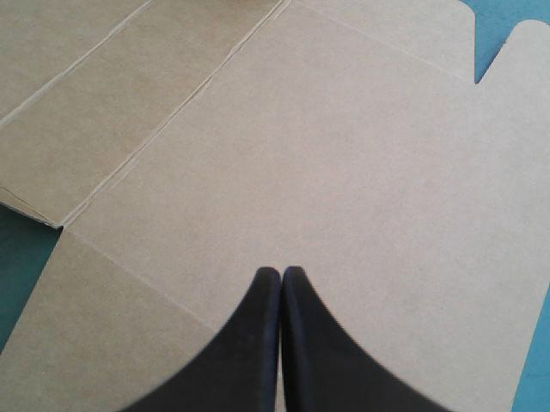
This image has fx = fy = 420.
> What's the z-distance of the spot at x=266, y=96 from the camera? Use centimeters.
34.1 centimeters
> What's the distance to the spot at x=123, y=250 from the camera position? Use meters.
0.273 meters
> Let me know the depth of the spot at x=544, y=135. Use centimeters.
34.5 centimeters
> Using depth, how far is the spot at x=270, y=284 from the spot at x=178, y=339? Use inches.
6.7 inches
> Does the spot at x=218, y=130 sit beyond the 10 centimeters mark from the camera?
yes
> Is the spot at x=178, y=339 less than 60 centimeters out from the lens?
yes
